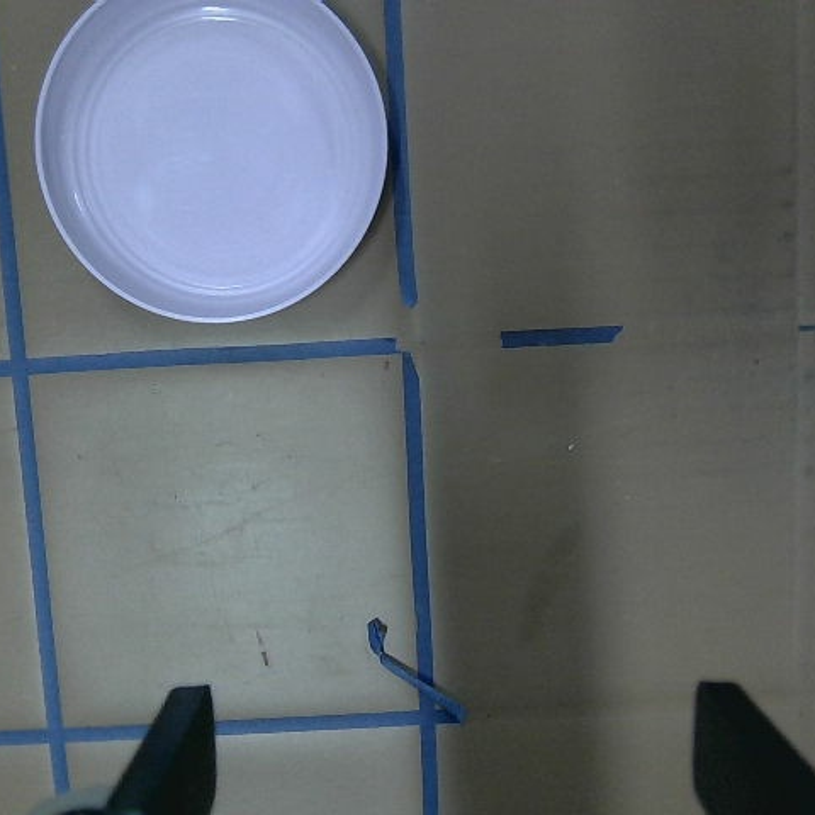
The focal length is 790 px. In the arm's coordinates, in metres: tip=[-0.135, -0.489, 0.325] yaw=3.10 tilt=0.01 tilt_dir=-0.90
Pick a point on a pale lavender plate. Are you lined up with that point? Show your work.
Pale lavender plate: pixel (209, 158)
Going straight down, the gripper lands at: (419, 450)
Gap right in the picture ≈ -0.123 m
Gap up in the picture ≈ 0.176 m
Picture right, in the arm's axes = (cos(yaw), sin(yaw)) = (cos(3.10), sin(3.10)) = (-0.999, 0.042)
Picture up, in the arm's axes = (-sin(yaw), cos(yaw)) = (-0.042, -0.999)
Move = gap right × picture right + gap up × picture up = -0.123 × (-0.999, 0.042) + 0.176 × (-0.042, -0.999) = (0.115, -0.181) m
New position = tip + move = (-0.135, -0.489) + (0.115, -0.181) = (-0.020, -0.670) m
Length of the move = √(0.115² + (-0.181)²) = 0.214 m
Lined up (within 0.02 m)? 0.214 ≥ 0.02, so no
